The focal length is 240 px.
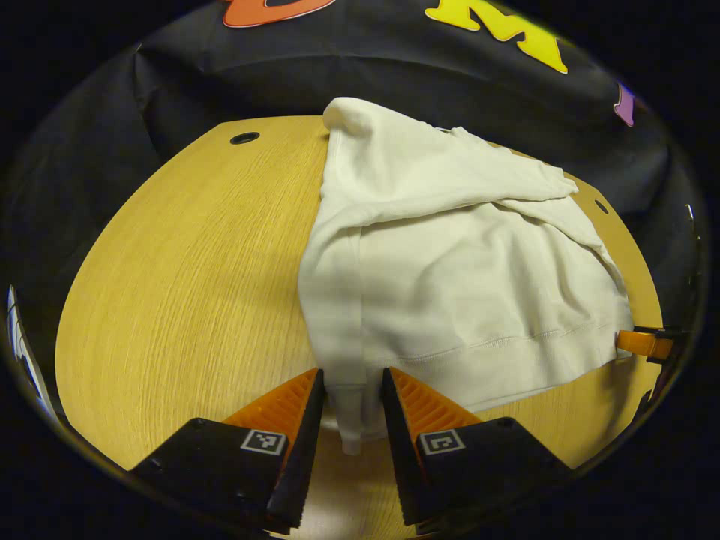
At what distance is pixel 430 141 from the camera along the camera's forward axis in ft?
0.876

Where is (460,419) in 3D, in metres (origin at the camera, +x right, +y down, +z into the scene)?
(0.043, 0.072, 0.077)

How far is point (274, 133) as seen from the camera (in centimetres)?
33.7

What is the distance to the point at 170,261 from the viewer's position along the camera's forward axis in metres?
0.170

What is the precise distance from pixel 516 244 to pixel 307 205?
0.200 meters

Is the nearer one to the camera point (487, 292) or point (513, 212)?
point (487, 292)

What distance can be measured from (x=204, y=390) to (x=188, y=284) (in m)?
0.096

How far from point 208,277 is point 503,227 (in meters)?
0.262

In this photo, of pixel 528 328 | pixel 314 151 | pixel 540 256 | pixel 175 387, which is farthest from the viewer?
pixel 314 151

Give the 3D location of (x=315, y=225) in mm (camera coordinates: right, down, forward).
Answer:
(-36, -41, 187)

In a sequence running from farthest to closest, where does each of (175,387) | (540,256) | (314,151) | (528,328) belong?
(314,151) > (540,256) > (528,328) > (175,387)

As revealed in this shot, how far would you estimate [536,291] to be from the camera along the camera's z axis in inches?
6.00

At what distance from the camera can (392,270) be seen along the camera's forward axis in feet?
0.547

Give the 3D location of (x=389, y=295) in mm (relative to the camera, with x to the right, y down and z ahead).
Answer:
(20, 19, 157)

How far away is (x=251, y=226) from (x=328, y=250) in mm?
87

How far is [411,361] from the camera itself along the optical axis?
5.20 inches

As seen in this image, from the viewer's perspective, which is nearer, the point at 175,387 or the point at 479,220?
the point at 175,387

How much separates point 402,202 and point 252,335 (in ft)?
0.550

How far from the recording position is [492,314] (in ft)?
0.489

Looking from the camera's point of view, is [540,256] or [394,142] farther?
[394,142]

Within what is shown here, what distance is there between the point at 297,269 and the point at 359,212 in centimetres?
7.0

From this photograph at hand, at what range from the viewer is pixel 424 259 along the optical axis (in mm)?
176

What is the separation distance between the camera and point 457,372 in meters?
0.126
